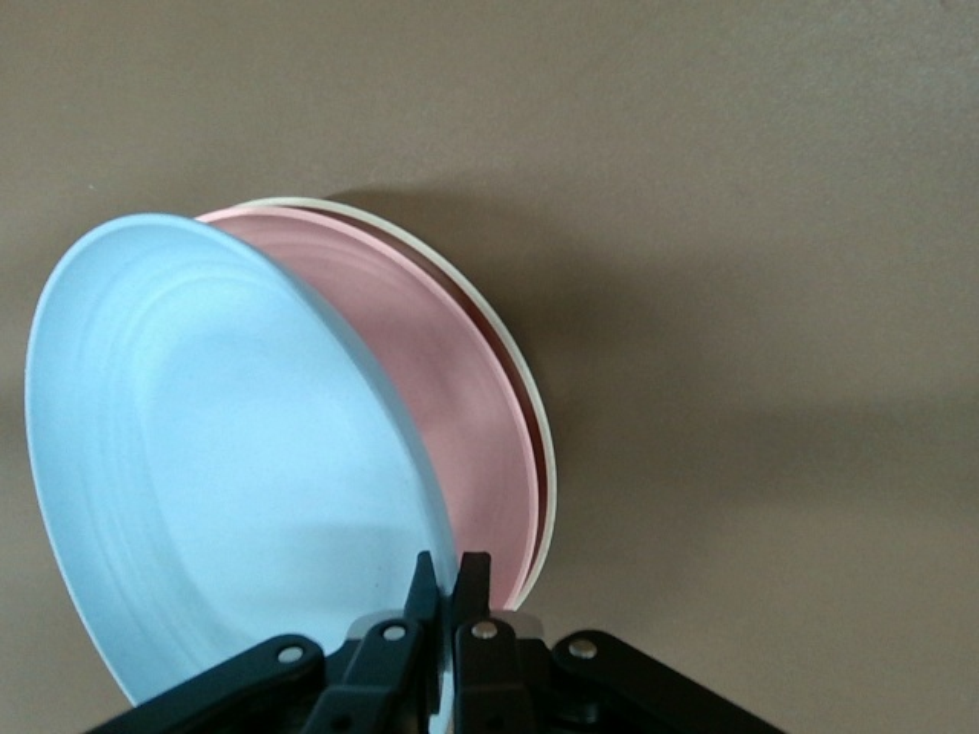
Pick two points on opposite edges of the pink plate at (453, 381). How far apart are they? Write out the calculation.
Actual size: about 13.9 cm
Opposite edges: (295, 210), (544, 538)
Apparent size = sqrt((544 - 295)^2 + (538 - 210)^2) = 412 px
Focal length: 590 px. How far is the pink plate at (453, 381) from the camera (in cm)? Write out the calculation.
Distance from the camera = focal length * actual size / apparent size = 590 * 13.9 / 412 = 19.9 cm
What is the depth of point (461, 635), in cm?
11.5
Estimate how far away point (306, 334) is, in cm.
17.3
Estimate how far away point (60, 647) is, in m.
0.36
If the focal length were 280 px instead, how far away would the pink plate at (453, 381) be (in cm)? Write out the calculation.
Distance from the camera = focal length * actual size / apparent size = 280 * 13.9 / 412 = 9.4 cm
